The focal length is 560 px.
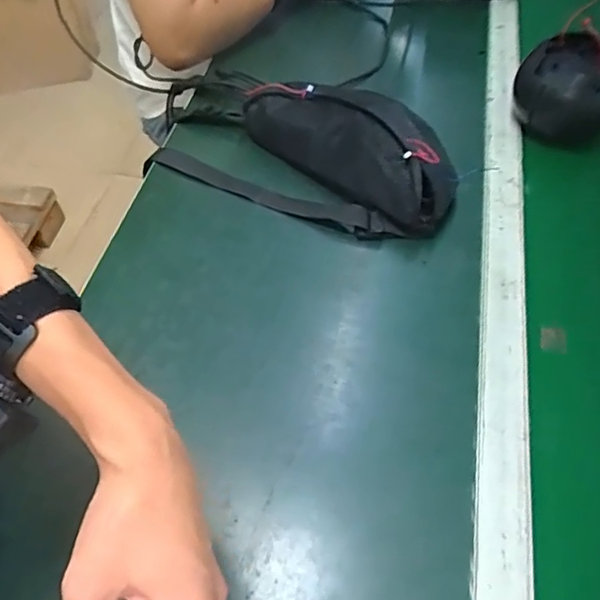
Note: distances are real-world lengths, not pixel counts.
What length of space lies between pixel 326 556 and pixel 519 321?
0.28 meters

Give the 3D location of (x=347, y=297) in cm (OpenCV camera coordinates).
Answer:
(4.7, -0.3, 55.8)

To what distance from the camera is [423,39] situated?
0.87 meters

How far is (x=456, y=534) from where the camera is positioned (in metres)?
0.42

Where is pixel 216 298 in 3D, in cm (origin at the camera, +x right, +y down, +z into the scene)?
(-8.4, -0.1, 56.0)

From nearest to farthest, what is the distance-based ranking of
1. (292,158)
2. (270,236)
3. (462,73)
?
(270,236) → (292,158) → (462,73)

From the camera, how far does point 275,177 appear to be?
0.68 m

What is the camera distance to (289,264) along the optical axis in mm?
588

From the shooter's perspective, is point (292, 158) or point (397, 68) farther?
point (397, 68)

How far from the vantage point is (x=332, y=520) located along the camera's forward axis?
1.399 ft

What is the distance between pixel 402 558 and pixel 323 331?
0.21 meters

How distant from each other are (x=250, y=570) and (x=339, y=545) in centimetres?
6.8

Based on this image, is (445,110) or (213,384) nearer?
(213,384)

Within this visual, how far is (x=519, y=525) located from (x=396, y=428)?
11.7 cm

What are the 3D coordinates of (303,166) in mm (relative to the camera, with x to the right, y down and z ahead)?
(4, -160, 671)

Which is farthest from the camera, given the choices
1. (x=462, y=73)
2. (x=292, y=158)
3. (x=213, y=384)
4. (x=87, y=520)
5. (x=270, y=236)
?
(x=462, y=73)

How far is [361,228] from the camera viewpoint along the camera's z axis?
60.6cm

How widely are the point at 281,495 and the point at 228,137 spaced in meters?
0.48

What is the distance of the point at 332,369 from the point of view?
51.1 cm

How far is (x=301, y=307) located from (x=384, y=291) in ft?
0.28

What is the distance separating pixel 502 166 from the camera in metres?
0.67

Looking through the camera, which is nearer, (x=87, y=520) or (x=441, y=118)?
(x=87, y=520)

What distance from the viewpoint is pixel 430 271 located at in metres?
0.57
